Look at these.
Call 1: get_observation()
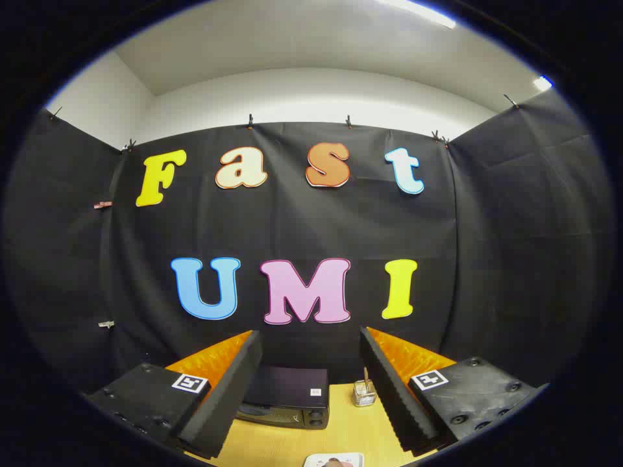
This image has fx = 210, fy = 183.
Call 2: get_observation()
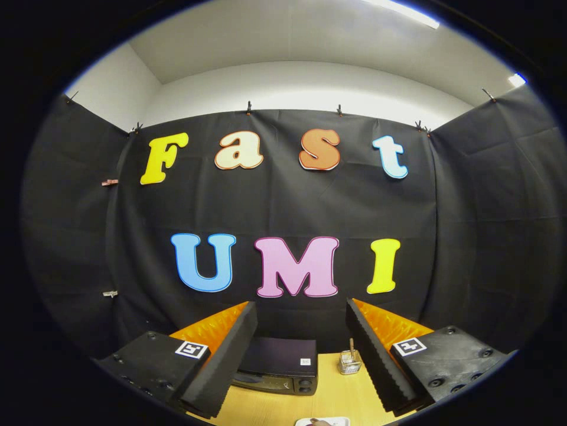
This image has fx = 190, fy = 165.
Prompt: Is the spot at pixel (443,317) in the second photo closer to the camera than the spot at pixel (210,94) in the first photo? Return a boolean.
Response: true

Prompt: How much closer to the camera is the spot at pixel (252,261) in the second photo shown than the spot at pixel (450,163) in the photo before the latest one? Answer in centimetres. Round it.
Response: 19 cm

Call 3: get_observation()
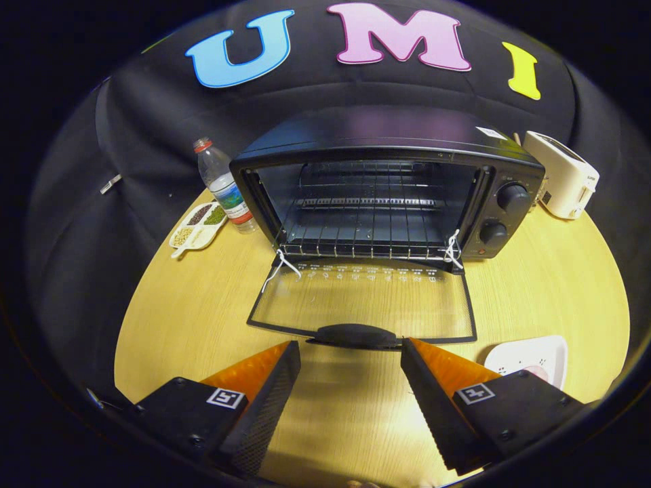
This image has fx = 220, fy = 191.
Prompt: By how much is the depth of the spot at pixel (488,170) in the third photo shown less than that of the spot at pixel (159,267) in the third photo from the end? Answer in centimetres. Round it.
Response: 63 cm

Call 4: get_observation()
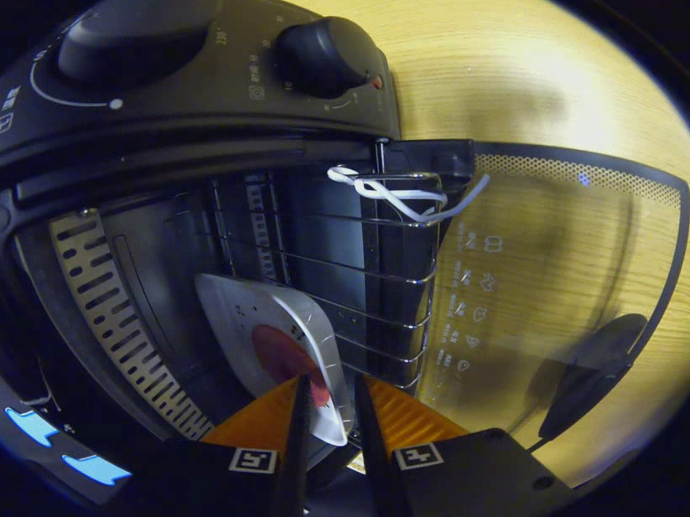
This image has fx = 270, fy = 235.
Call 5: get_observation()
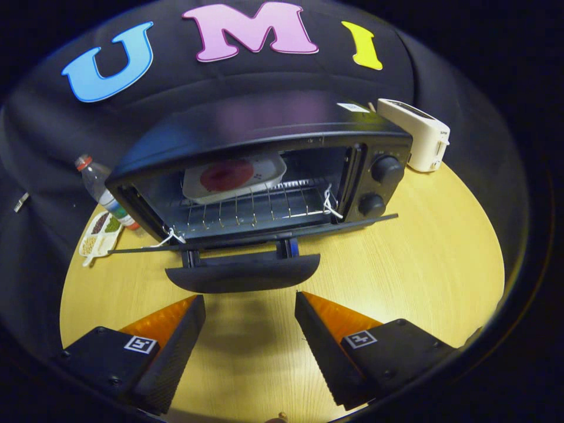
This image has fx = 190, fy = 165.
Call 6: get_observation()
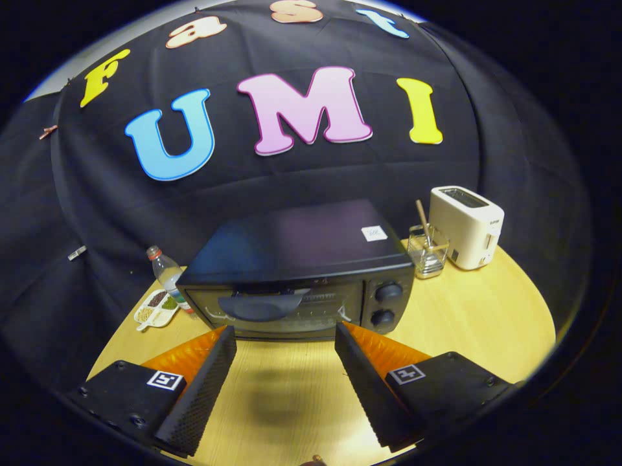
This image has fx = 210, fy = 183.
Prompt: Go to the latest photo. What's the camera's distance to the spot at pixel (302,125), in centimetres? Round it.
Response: 59 cm

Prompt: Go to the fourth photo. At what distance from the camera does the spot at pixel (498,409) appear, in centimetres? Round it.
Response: 17 cm

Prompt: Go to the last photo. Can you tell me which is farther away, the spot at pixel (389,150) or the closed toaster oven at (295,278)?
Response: the spot at pixel (389,150)

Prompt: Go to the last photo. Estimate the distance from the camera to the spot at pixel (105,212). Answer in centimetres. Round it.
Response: 57 cm

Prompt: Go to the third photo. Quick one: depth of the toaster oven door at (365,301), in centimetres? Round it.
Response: 28 cm

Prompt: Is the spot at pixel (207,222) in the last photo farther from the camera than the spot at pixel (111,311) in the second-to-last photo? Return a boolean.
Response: true

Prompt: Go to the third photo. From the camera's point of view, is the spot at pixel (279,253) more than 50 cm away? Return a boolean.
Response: false

